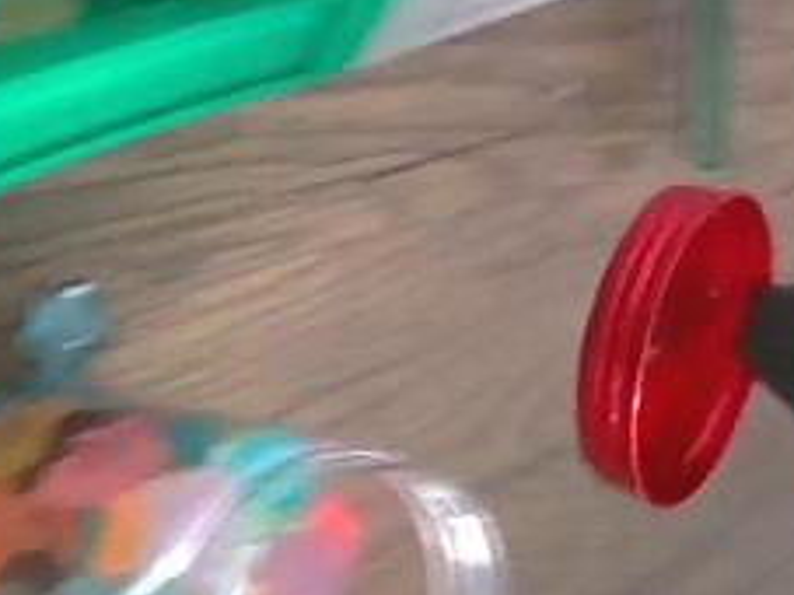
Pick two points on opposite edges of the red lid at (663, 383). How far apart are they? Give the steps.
Physical span ~ 6.1 cm
Edges: (642, 500), (699, 187)
Span in the image = sqrt((699 - 642)**2 + (500 - 187)**2) = 318 px
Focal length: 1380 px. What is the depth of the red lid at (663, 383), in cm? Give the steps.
Depth = focal length * physical span / span in the image = 1380 * 6.1 / 318 = 26.5 cm
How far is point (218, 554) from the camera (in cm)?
23.5
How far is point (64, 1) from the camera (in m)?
0.289
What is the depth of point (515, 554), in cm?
42.7
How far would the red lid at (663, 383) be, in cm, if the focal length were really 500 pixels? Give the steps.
Depth = focal length * physical span / span in the image = 500 * 6.1 / 318 = 9.6 cm
